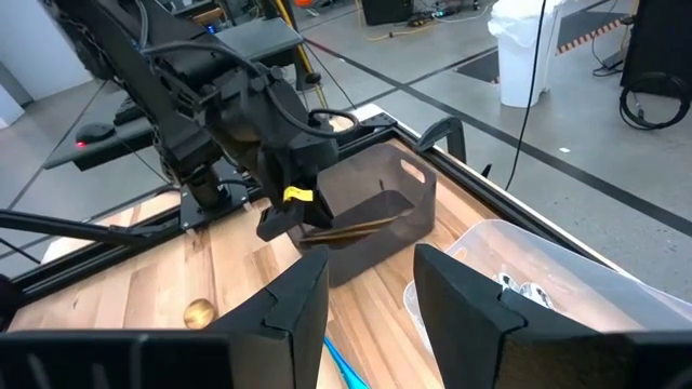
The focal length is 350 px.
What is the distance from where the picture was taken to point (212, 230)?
613mm

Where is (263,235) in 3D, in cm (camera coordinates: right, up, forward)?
(-8.8, -4.2, 38.3)

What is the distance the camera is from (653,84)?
1881 mm

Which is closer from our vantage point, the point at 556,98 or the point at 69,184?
the point at 556,98

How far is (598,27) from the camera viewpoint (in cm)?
293.9

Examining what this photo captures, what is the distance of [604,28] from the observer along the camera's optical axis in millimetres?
2890

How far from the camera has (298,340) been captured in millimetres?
61

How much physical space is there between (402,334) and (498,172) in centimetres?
166.2

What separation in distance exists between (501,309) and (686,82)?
247.8 centimetres

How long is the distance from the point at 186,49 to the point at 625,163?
1.99 metres

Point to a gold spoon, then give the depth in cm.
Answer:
[357, 230], 48.8 cm

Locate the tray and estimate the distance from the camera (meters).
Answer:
(416, 178), 0.506 meters

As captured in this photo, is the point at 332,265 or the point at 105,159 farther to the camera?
the point at 105,159

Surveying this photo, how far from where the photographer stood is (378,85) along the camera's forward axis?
3165mm

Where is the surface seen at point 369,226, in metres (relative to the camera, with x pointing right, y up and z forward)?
(0.035, -0.041, 0.477)

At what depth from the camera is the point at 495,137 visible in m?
2.08

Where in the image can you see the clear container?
[562,270]

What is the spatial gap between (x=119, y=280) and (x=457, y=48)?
3577 mm

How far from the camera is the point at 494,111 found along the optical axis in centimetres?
231.2

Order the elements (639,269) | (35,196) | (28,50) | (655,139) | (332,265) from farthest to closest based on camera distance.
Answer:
(28,50), (35,196), (655,139), (639,269), (332,265)
